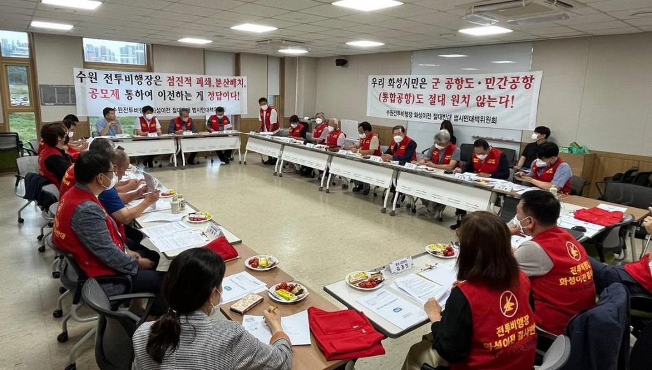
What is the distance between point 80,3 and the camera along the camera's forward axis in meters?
4.74

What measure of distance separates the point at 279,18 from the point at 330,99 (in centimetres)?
544

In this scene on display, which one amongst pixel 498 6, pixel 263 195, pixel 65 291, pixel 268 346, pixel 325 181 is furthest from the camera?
pixel 325 181

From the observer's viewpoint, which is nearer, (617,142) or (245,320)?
(245,320)

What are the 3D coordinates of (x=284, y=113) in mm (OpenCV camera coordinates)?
(-1164, -1999, 10891)

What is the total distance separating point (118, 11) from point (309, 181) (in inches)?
157

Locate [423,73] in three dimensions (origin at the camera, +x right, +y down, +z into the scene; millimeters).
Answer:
(2035, -2342, 8180)

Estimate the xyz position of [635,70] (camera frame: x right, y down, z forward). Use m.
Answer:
(4.38, -1.63, 5.52)

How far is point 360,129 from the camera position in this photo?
671 cm

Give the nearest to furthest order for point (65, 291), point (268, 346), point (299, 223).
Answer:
1. point (268, 346)
2. point (65, 291)
3. point (299, 223)

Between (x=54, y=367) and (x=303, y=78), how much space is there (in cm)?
948

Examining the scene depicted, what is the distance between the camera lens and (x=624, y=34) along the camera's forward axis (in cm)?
550

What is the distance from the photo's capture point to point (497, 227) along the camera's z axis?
57.8 inches

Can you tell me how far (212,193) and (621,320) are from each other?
5549 millimetres

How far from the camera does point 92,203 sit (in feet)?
6.58

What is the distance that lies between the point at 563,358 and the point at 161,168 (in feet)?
26.2

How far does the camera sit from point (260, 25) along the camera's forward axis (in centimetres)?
579

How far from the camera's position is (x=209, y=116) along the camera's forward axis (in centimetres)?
955

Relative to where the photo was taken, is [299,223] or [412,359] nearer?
[412,359]

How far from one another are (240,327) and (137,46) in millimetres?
8905

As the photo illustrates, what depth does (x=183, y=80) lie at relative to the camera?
8.77 m

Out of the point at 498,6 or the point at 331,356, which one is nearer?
the point at 331,356

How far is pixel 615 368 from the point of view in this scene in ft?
4.40
